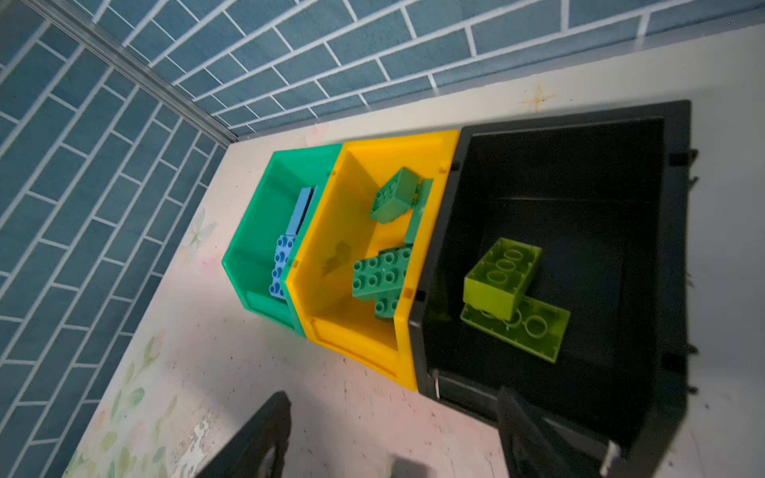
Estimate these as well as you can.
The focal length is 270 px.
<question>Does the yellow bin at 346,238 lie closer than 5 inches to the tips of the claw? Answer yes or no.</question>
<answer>no</answer>
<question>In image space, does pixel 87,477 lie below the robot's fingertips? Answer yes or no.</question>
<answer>yes</answer>
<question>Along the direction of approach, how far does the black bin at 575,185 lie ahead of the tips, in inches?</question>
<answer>5.6 inches</answer>
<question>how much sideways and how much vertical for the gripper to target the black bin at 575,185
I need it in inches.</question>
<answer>right by 5.7 inches and up by 1.4 inches</answer>
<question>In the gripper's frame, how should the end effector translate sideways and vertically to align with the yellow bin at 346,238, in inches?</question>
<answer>left by 1.6 inches and down by 1.0 inches</answer>
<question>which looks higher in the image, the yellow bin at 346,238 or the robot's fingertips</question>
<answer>the yellow bin at 346,238</answer>
